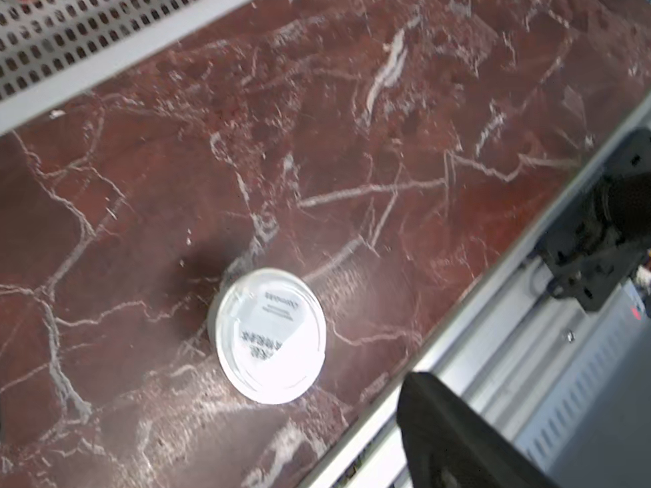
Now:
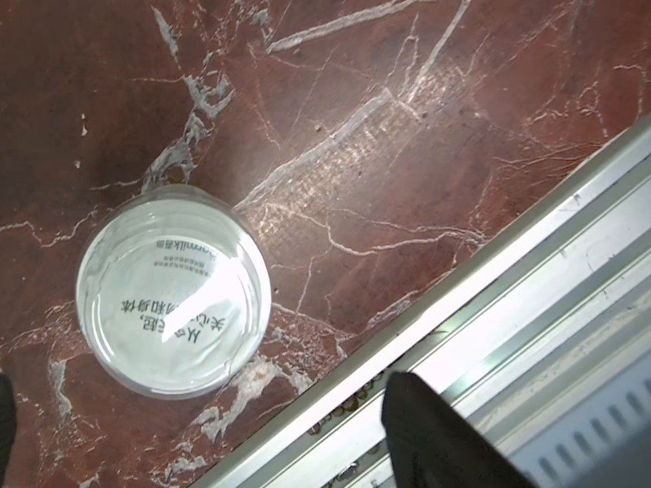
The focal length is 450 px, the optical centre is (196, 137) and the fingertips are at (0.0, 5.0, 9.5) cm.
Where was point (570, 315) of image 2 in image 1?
[478, 394]
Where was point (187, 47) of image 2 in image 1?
[254, 197]
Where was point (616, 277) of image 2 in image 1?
[495, 371]
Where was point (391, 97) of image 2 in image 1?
[363, 241]
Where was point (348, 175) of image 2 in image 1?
[343, 287]
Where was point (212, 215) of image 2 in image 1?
[293, 280]
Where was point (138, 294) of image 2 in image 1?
[250, 328]
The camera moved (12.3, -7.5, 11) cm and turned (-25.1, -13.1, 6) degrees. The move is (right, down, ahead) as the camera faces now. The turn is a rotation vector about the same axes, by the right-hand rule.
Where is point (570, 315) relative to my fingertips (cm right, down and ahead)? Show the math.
Match in image 1: (478, 394)
Lens distortion: small
Corrected for the turn = (478, 394) rotated by (25.1, 13.1, -6) degrees = (612, 161)
Parallax in y = 161 - 315 = -154 px
Pixels from centre = 161 - 137 = 24 px
Depth = (focal length * move down - pixels from centre * move ahead) / parallax = (450 * (-7.5) - 24 * 11) / (-154) = (-3375 - 264) / (-154) = -3639 / (-154) = 23.6 cm
Right of the camera ~ 19.7 cm
Down from the camera ~ 8.7 cm
From the fingertips = (right, down, depth) - fingertips = (19.7, 8.7, 23.6) - (0.0, 5.0, 9.5) = (19.7, 3.7, 14.1) cm
If I closed now, would that point be between the fingertips? no
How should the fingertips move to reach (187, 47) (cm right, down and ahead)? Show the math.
Match in image 1: (254, 197)
Lens distortion: small
Corrected for the turn = (254, 197) rotated by (25.1, 13.1, -6) degrees = (366, -21)
Parallax in x = 366 - 187 = 179 px
Pixels from centre = 366 - 196 = 170 px
Depth = (focal length * move right - pixels from centre * move ahead) / parallax = (450 * 12.3 - 170 * 11) / 179 = (5535 - 1870) / 179 = 3665 / 179 = 20.5 cm
Right of the camera ~ -0.4 cm
Down from the camera ~ -3.9 cm
From the fingertips = (right, down, depth) - fingertips = (-0.4, -3.9, 20.5) - (0.0, 5.0, 9.5) = (-0.4, -8.9, 11.0) cm
If I closed now, would that point be between the fingertips? no
